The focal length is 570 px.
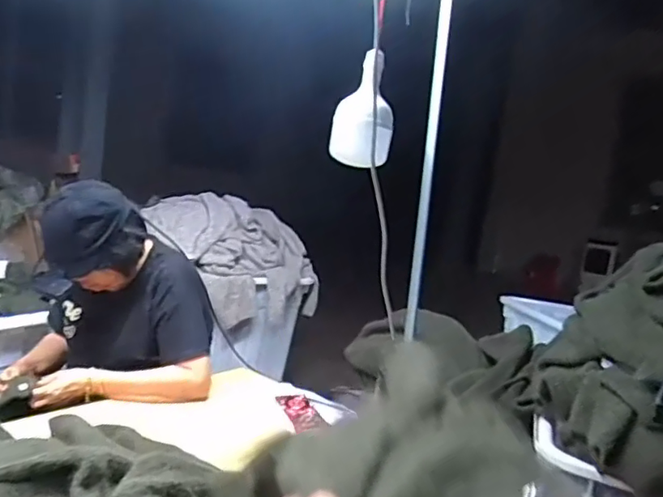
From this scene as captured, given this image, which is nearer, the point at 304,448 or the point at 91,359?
the point at 304,448

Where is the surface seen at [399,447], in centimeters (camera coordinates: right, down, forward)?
(5.5, 16.0, 45.5)

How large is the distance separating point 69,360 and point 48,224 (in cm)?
35.6

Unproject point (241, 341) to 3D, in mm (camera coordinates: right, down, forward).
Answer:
(-352, 364, 2202)

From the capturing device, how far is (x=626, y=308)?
47.30 inches

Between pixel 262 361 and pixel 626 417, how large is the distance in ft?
4.937

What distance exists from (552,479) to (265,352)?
1364mm

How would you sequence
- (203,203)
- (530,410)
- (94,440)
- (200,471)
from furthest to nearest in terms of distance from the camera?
(203,203), (530,410), (94,440), (200,471)

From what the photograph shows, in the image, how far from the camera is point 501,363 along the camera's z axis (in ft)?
4.894

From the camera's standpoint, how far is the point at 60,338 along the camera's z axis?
4.447 ft

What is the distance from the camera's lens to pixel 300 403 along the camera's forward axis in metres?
1.249

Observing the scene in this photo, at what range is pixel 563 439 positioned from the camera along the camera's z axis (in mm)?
1108

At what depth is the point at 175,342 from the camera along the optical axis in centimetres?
126.0

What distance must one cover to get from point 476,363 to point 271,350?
98.9 centimetres

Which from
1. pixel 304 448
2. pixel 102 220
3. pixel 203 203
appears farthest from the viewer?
pixel 203 203

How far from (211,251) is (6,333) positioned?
2.766ft

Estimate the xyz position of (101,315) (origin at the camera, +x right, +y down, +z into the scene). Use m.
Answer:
(-0.539, 0.157, 1.327)

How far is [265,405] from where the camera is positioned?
126.3 centimetres

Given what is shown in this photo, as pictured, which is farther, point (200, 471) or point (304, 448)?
point (200, 471)

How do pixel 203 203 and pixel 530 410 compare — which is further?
pixel 203 203

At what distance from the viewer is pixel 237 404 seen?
4.210 ft

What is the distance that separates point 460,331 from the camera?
1.598 m

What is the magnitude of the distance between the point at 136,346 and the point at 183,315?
0.442ft
